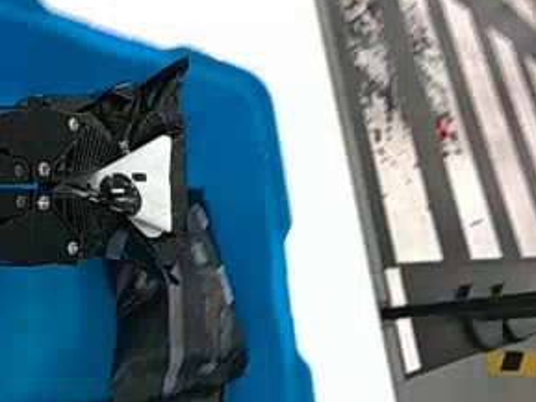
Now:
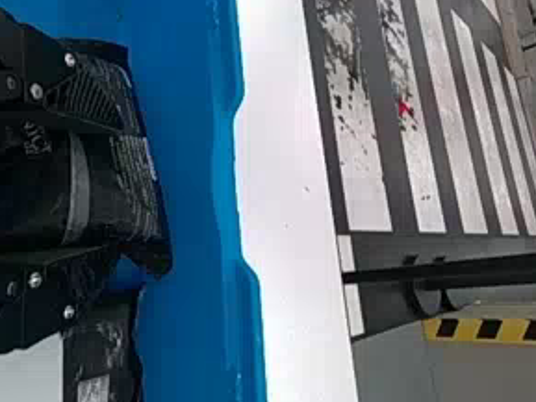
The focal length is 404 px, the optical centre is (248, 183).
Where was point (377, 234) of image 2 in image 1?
[427, 265]
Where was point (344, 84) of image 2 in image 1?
[381, 117]
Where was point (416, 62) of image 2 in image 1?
[455, 84]
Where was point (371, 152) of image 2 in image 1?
[415, 181]
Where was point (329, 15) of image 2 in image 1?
[362, 51]
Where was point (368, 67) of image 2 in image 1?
[405, 96]
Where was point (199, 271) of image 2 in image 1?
[266, 364]
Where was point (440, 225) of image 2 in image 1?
[495, 250]
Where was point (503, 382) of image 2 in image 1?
out of view
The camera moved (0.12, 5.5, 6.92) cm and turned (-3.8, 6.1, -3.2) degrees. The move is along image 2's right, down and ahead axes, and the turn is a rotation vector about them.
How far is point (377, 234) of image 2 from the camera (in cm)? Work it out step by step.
Same point in image 1: (427, 265)
Lens distortion: small
Corrected for the turn = (427, 265) rotated by (3.8, -6.1, 3.2) degrees = (372, 243)
Disparity in y = 243 - 234 = 9 px, too small to triangulate
Depth ≈ 198.8 cm
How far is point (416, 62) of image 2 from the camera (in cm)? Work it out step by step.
Same point in image 1: (455, 84)
Lens distortion: small
Corrected for the turn = (455, 84) rotated by (3.8, -6.1, 3.2) degrees = (412, 71)
Disparity in y = 71 - 62 = 9 px, too small to triangulate
Depth ≈ 297.6 cm
